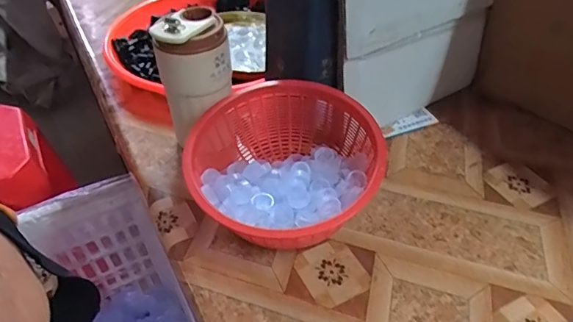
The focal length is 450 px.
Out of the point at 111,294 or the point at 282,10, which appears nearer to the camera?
the point at 282,10

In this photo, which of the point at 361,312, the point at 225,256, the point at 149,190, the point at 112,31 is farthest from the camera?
the point at 112,31

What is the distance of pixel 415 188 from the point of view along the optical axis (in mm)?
495

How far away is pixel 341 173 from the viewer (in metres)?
0.442

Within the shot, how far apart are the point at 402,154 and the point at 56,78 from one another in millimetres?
1697

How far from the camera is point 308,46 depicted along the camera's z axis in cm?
47.4

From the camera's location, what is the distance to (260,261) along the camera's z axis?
435mm

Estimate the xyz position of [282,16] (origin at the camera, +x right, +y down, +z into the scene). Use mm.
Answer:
(-4, -152, 477)

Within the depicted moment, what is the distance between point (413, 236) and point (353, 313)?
10.6 centimetres

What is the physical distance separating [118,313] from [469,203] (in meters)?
0.848

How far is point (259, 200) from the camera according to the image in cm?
41.0

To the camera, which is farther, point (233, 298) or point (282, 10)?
point (282, 10)

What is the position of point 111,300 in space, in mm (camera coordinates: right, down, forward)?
(-404, 321, 1045)

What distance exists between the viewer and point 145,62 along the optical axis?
2.140ft

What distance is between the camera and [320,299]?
0.404 metres

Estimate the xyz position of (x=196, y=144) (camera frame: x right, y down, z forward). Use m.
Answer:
(-0.087, -0.016, 0.438)

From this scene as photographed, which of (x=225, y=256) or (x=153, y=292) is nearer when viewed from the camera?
(x=225, y=256)

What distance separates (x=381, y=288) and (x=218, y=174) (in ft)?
0.604

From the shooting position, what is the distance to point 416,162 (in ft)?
1.727

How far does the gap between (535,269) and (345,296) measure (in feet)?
0.586

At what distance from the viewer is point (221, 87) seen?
48.9cm

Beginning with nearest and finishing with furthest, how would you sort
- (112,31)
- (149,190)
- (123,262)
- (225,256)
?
(225,256), (149,190), (112,31), (123,262)

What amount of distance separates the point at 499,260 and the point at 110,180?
732 millimetres
